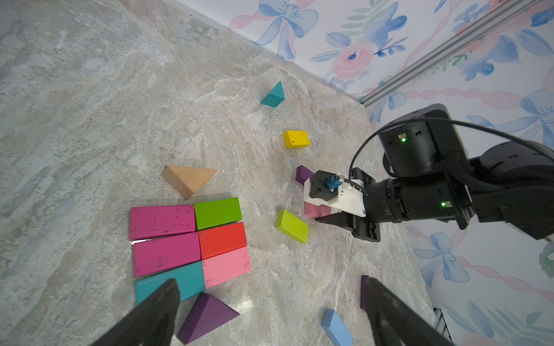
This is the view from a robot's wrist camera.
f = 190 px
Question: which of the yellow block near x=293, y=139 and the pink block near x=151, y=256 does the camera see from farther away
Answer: the yellow block

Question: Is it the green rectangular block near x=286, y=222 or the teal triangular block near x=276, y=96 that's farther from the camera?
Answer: the teal triangular block

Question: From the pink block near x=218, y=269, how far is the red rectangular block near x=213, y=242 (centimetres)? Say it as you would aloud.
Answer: three centimetres

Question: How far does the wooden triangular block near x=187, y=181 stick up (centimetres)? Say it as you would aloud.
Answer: three centimetres

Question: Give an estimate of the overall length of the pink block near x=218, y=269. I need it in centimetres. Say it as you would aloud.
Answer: six centimetres

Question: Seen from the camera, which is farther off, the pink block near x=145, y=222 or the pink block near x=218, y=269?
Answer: the pink block near x=218, y=269

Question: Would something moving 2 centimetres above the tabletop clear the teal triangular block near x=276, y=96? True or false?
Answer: false

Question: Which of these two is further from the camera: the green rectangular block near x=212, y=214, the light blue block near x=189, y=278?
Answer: the green rectangular block

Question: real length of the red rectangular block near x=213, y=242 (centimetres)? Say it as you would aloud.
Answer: six centimetres

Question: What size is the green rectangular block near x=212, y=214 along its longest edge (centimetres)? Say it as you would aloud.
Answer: six centimetres

